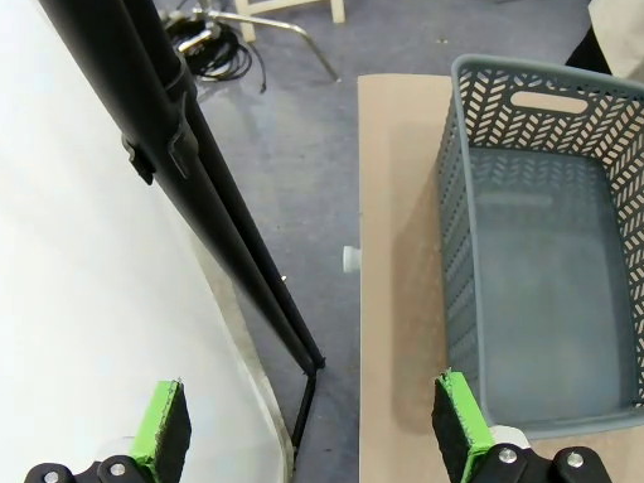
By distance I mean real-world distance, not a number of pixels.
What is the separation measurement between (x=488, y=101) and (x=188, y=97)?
0.944 ft

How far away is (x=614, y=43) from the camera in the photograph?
55.7 cm

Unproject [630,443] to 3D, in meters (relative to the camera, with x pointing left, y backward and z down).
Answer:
(-0.301, -0.342, 0.193)

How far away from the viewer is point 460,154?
328 mm

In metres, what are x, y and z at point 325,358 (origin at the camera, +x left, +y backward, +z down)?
(-0.010, -1.250, 0.327)

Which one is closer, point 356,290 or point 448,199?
point 448,199

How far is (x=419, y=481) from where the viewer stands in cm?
34.4

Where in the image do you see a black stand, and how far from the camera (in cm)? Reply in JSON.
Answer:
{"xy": [185, 168], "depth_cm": 20.8}

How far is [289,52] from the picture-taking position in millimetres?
1662

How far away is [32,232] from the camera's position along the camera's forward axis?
51.9 cm

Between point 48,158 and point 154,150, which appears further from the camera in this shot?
point 48,158

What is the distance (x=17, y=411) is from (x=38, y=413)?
0.032 meters

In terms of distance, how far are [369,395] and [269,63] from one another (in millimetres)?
1528

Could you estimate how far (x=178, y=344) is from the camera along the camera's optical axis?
0.832 metres

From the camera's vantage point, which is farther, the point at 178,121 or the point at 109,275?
the point at 109,275

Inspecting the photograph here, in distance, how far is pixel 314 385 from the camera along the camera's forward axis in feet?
3.916

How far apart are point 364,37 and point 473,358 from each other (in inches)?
64.92

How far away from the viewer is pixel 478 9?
1.741 metres
